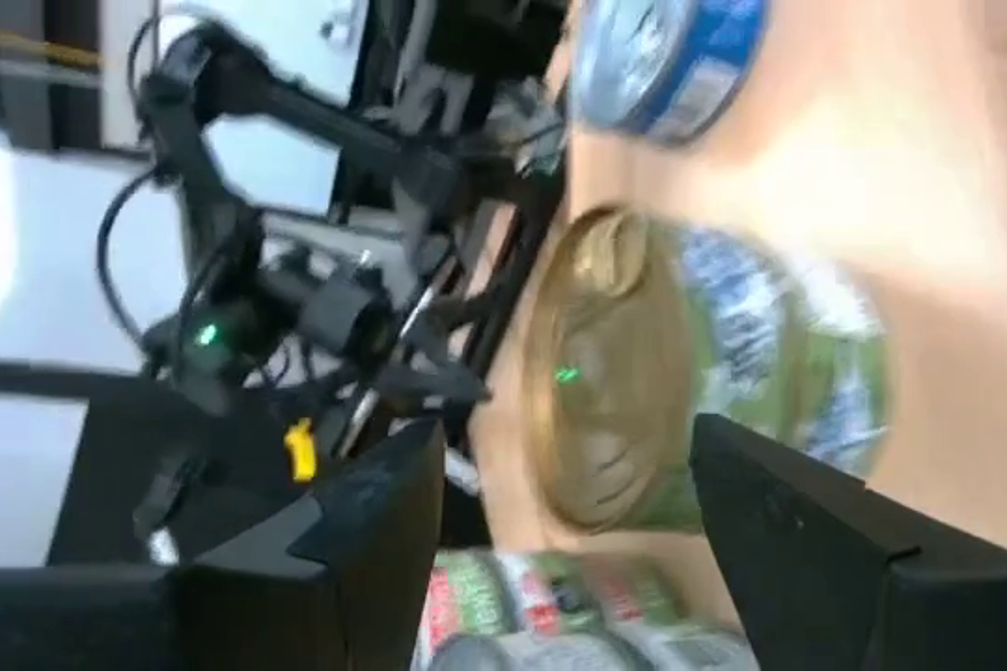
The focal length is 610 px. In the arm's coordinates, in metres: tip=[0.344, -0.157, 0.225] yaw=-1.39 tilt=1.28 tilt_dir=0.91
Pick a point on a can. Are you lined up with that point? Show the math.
Can: pixel (666, 49)
Spot straight below the gripper: (910, 484)
Error right in the picture ≈ -0.018 m
Error up in the picture ≈ 0.146 m
Picture right, in the arm's axes = (cos(yaw), sin(yaw)) = (cos(-1.39), sin(-1.39)) = (0.180, -0.984)
Picture up, in the arm's axes = (-sin(yaw), cos(yaw)) = (0.984, 0.180)
Move = error right × picture right + error up × picture up = -0.018 × (0.180, -0.984) + 0.146 × (0.984, 0.180) = (0.140, 0.044) m
Target = tip + move = (0.344, -0.157) + (0.140, 0.044) = (0.484, -0.113) m
Length of the move = √(0.140² + 0.044²) = 0.147 m
Lined up (within 0.02 m)? 0.147 ≥ 0.02, so no
